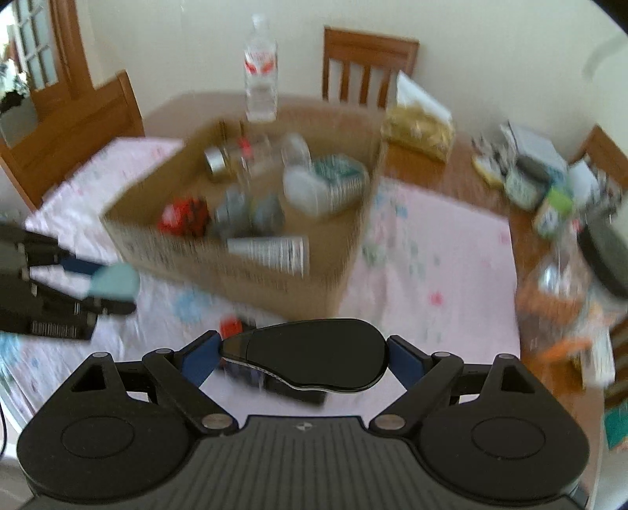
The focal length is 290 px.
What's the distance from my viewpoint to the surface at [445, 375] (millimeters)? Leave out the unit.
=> 76
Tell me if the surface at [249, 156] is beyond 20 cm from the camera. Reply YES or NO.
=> YES
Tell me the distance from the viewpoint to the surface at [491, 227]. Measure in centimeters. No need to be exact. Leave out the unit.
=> 35
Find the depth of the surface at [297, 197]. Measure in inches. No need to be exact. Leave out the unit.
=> 13
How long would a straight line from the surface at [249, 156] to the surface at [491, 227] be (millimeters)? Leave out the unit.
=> 342
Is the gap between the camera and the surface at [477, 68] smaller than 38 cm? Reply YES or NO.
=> NO
